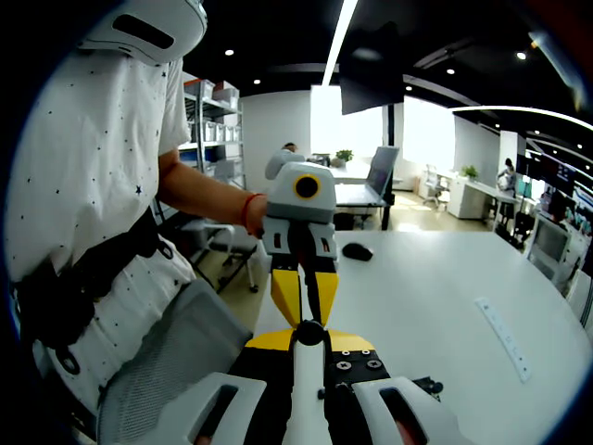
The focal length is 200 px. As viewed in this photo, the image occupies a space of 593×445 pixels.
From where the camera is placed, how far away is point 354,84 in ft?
2.531

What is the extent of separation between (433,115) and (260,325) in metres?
5.527

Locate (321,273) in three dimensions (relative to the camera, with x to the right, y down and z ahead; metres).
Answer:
(0.014, 0.034, 0.179)

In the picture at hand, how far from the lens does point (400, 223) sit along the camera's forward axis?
9.164 ft

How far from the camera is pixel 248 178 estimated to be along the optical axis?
13.536 ft

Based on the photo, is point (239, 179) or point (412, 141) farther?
point (412, 141)

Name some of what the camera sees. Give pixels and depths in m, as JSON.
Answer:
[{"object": "stopper", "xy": [309, 332], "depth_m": 0.116}]

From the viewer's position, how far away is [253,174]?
4.105m

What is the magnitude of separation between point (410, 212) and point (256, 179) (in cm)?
325.6

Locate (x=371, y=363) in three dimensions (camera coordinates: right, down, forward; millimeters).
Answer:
(27, 52, 66)

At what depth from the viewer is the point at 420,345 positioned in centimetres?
30.3

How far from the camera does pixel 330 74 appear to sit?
8.694 feet

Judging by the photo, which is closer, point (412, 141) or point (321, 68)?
point (321, 68)

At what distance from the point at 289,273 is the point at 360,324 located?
28.9cm

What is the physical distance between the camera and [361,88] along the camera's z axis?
70.7cm

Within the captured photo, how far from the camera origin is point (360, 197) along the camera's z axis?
2.792 ft

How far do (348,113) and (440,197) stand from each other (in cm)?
403.1

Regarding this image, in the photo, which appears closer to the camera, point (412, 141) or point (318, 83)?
point (318, 83)
